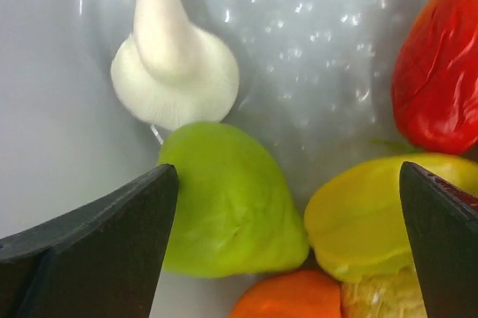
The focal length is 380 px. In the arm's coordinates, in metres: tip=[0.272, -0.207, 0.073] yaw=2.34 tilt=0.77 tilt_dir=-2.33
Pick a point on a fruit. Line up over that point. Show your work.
Fruit: at (238, 228)
Going straight down, the gripper lands at: (292, 147)
Offset right in the image ≈ -0.018 m
Offset up in the image ≈ -0.019 m
Image right, in the arm's axes = (cos(yaw), sin(yaw)) = (cos(2.34), sin(2.34)) = (-0.696, 0.718)
Image up, in the arm's axes = (-sin(yaw), cos(yaw)) = (-0.718, -0.696)
Move = offset right × image right + offset up × image up = -0.018 × (-0.696, 0.718) + (-0.019) × (-0.718, -0.696) = (0.026, 0.000) m
New position = tip + move = (0.272, -0.207) + (0.026, 0.000) = (0.298, -0.207) m
Length of the move = √(0.026² + 0.000²) = 0.026 m
Lined up before moving (within 0.02 m)? 0.026 ≥ 0.02, so no
